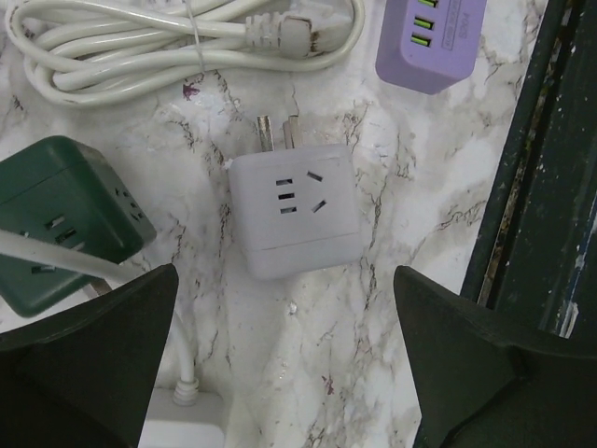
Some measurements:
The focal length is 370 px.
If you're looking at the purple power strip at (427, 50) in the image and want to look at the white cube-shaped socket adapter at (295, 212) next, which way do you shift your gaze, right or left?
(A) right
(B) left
(B) left

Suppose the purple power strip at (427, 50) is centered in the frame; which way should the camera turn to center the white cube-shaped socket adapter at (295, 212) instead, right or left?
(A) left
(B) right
(A) left

